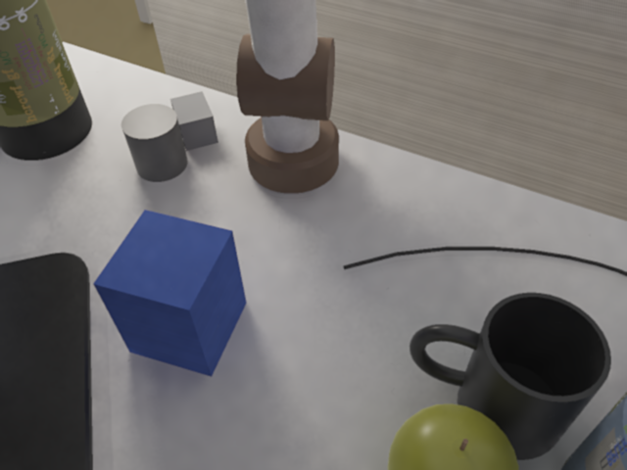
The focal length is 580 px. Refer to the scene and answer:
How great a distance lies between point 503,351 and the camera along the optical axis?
0.376 metres

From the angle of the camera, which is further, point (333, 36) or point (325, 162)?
point (333, 36)

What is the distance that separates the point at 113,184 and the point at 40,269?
4.19 inches

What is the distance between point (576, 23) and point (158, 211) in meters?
0.441

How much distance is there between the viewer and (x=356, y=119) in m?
0.796

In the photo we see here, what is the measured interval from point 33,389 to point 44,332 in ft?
0.141

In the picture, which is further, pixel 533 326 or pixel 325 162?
pixel 325 162

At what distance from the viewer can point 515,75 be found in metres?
0.639

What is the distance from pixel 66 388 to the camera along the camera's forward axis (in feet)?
1.234

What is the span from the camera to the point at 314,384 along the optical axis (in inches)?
15.15

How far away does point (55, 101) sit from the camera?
50.7 cm

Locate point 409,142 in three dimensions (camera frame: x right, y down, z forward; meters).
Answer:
(0.129, -0.125, 0.779)

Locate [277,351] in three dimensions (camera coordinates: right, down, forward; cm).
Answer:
(-2.5, 8.1, 40.2)

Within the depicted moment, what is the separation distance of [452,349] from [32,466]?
27.5cm

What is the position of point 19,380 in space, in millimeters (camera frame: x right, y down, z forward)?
(-194, 96, 380)

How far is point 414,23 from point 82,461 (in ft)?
1.793

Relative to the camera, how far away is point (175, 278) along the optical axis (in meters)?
0.343

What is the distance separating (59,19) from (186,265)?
2000mm

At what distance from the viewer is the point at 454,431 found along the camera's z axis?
298mm

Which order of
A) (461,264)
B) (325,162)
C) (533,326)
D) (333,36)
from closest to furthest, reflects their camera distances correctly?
(533,326) → (461,264) → (325,162) → (333,36)

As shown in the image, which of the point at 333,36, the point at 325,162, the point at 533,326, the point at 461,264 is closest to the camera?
the point at 533,326

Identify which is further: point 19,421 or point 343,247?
point 343,247

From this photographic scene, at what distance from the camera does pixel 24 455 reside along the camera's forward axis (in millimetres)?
348
